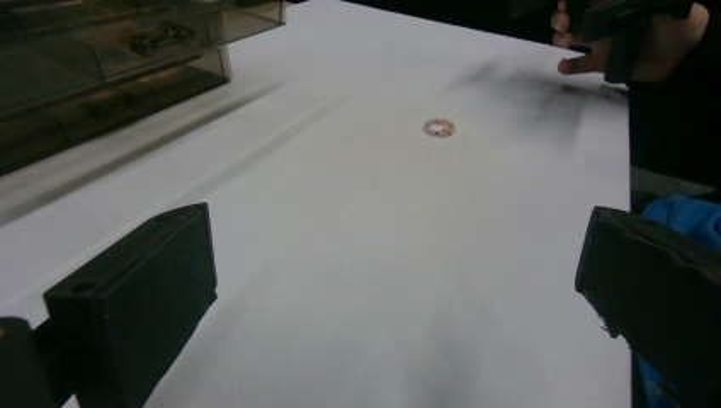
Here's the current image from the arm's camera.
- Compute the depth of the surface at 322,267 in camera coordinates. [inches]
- about 7.7 in
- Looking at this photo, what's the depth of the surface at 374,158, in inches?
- about 11.0 in
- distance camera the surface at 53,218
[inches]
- about 8.1 in
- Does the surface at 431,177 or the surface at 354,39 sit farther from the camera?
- the surface at 354,39
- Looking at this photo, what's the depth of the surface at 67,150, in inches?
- about 10.1 in
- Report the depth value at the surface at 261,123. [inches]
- about 12.0 in
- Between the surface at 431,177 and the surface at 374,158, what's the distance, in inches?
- about 1.8 in
